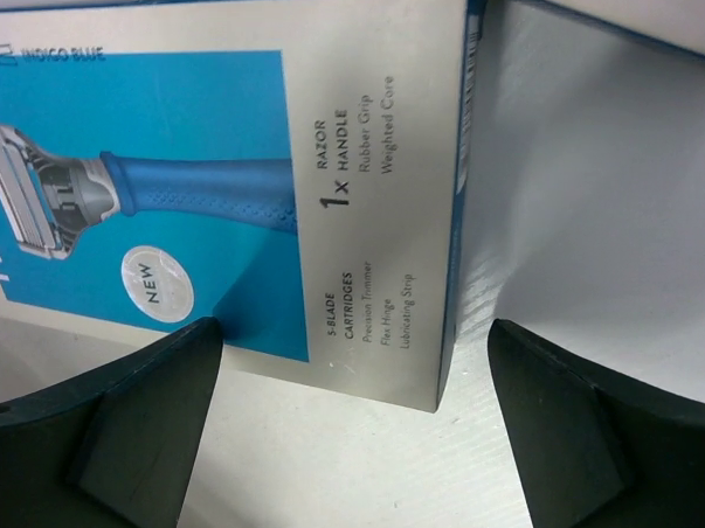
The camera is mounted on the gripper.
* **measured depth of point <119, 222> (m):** 0.139
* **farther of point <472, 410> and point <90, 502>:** point <472, 410>
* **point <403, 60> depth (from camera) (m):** 0.093
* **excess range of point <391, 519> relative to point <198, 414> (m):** 0.089
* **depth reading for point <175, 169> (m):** 0.124
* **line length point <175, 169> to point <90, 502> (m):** 0.080
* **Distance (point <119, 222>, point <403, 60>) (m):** 0.097
